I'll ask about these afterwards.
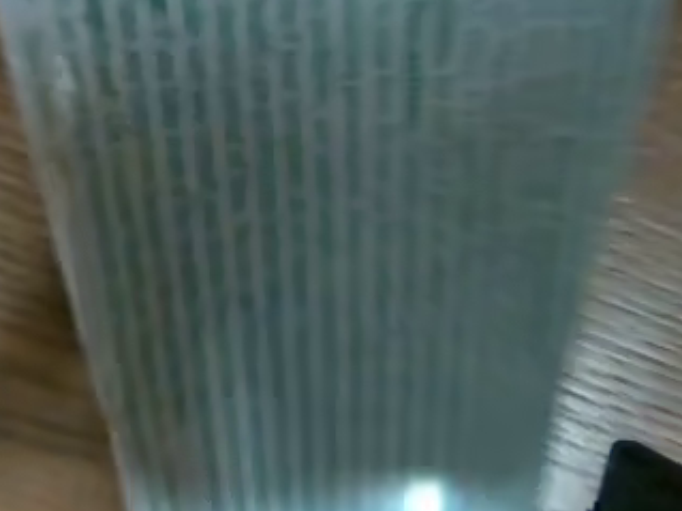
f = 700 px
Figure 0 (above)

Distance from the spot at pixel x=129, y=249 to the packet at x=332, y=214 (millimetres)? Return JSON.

{"result_mm": 26}

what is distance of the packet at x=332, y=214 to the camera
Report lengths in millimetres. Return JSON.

{"result_mm": 87}

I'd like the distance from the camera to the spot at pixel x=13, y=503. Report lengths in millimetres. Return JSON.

{"result_mm": 106}

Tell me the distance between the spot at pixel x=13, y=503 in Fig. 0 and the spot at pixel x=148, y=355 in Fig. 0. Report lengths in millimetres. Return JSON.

{"result_mm": 37}

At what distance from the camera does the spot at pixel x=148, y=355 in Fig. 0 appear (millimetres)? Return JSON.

{"result_mm": 95}

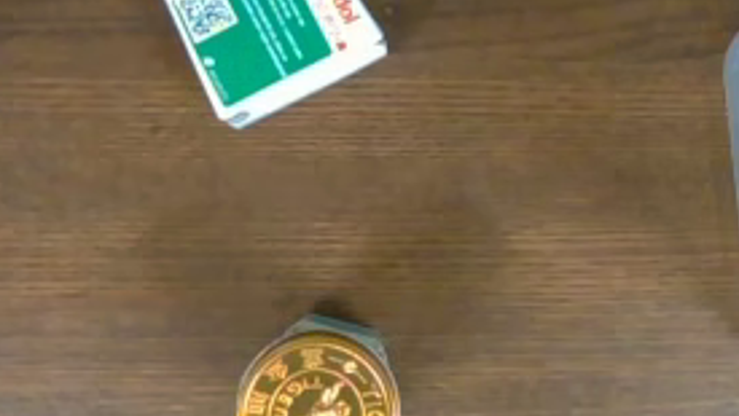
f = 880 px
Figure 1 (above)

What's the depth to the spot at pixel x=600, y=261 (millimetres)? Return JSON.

{"result_mm": 268}

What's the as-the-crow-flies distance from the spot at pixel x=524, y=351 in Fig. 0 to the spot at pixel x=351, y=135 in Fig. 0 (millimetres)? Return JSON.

{"result_mm": 42}

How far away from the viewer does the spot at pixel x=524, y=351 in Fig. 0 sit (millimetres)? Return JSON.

{"result_mm": 102}

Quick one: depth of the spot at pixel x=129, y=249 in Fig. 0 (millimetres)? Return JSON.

{"result_mm": 86}

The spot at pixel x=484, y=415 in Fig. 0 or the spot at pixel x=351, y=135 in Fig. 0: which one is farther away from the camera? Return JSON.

{"result": "spot at pixel x=484, y=415 in Fig. 0"}

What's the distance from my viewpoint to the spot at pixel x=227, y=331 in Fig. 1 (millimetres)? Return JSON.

{"result_mm": 269}

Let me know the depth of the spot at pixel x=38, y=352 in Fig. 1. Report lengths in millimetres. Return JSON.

{"result_mm": 269}

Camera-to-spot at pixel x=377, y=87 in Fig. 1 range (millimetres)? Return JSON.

{"result_mm": 273}

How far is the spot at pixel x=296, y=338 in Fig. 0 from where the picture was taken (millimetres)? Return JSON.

{"result_mm": 94}

